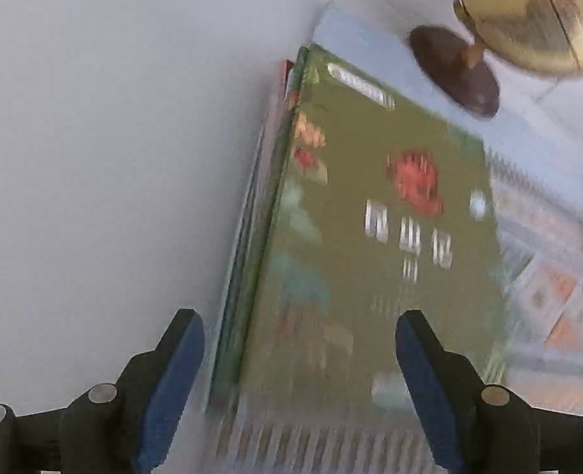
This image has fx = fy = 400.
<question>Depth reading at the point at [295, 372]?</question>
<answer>15.8 cm.</answer>
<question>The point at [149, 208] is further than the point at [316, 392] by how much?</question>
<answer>4.5 cm.</answer>
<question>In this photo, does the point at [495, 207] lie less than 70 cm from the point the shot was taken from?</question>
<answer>yes</answer>
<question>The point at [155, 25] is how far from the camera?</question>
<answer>About 25.6 cm from the camera.</answer>
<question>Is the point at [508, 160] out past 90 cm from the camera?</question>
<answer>no</answer>
